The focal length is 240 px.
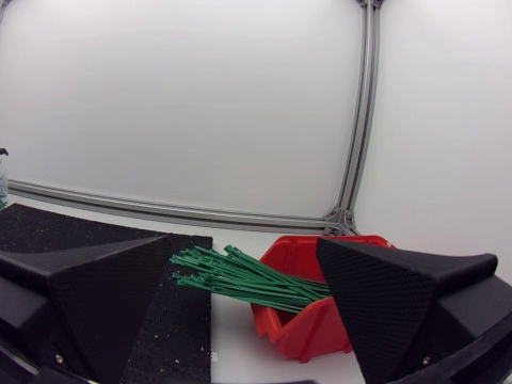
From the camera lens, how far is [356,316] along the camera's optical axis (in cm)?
7.1

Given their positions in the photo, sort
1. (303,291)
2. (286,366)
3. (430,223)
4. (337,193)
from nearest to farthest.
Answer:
(286,366), (303,291), (430,223), (337,193)

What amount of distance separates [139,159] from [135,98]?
0.162 m

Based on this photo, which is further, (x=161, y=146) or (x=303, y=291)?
(x=161, y=146)

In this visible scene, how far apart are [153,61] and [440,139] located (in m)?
0.676

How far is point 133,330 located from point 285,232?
0.607m

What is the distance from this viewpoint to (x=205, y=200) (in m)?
0.647

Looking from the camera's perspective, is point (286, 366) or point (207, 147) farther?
point (207, 147)

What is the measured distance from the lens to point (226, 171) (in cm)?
63.2

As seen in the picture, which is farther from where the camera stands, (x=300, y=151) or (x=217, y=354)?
(x=300, y=151)

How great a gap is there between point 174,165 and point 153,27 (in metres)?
0.383

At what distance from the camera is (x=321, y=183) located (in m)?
0.680

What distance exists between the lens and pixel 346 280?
0.263 ft

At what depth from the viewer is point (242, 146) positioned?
61.8cm

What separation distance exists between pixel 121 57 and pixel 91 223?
0.433 m

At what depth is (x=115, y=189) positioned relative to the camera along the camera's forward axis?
1.970 ft

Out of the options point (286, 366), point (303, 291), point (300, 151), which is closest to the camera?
point (286, 366)

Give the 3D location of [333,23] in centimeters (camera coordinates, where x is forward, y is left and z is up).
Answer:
(54.1, -22.5, 47.0)

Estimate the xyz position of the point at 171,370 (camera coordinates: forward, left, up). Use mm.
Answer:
(207, 92, -204)

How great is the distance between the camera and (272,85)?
0.579 metres

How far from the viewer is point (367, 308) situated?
65 mm

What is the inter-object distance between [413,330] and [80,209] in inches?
28.72

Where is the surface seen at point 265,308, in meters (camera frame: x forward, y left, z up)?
(0.272, -0.012, -0.143)
